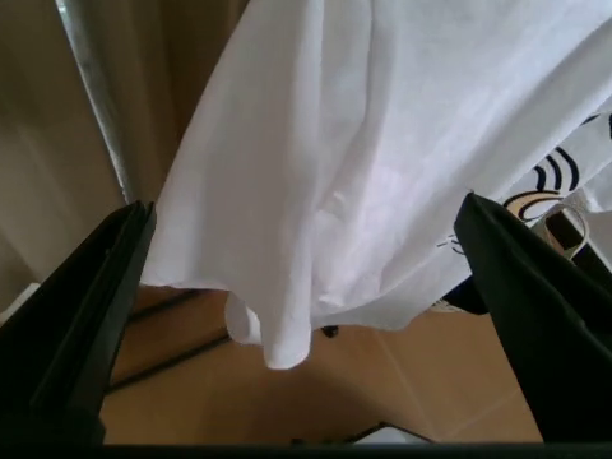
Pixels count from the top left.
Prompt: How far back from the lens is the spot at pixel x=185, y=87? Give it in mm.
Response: about 700 millimetres

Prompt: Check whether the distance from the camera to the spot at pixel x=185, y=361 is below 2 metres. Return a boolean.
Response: true

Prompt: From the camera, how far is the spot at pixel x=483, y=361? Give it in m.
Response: about 1.336 metres

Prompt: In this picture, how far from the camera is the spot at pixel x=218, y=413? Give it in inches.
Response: about 43.3 inches

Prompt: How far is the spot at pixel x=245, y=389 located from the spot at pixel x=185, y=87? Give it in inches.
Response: about 32.6 inches

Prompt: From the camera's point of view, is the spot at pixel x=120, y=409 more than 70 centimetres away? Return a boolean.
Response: true

